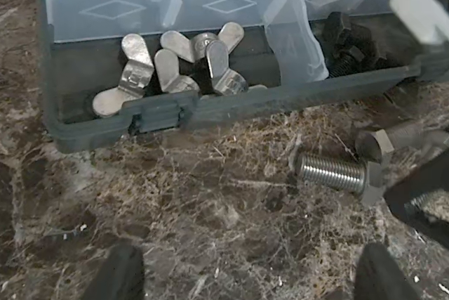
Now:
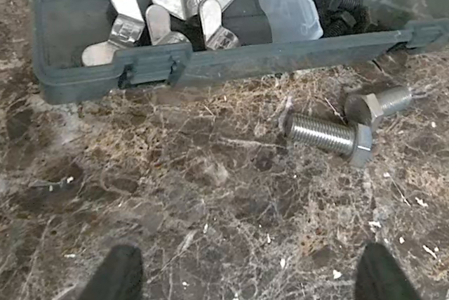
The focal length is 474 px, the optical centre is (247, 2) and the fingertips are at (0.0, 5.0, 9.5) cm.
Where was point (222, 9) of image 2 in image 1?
[230, 50]
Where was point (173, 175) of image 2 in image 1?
[184, 220]
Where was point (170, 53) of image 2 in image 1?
[177, 101]
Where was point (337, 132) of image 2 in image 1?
[346, 170]
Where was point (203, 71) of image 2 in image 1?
[211, 115]
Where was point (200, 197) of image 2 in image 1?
[211, 240]
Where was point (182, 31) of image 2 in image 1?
[190, 74]
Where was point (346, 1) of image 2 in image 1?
[353, 34]
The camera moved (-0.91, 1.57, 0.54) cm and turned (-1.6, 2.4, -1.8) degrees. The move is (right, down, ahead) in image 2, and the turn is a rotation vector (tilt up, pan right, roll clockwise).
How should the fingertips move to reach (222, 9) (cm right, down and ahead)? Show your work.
Match in image 1: (230, 50)
Lens distortion: small, but non-square pixels can throw off triangulation
Depth by eye: about 30.0 cm
Right of the camera = (x - centre x) * depth / focal length = (222 - 247) * 30.0 / 474 = -1.6 cm
Down from the camera = (y - centre y) * depth / focal length = (9 - 2) * 30.0 / 474 = 0.4 cm
Offset = (right, down, depth) - fingertips = (-1.6, 0.4, 30.0) - (0.0, 5.0, 9.5) = (-1.6, -4.6, 20.5) cm
Between the fingers? no
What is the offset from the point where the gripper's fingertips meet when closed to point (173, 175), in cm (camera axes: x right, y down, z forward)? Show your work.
Match in image 1: (184, 220)
Lens distortion: small, but non-square pixels can throw off triangulation
Depth by eye: about 25.7 cm
Right of the camera: about -4.0 cm
Down from the camera: about 8.8 cm
Offset = (right, down, depth) - fingertips = (-4.0, 8.8, 25.7) - (0.0, 5.0, 9.5) = (-4.0, 3.8, 16.2) cm
Between the fingers? no
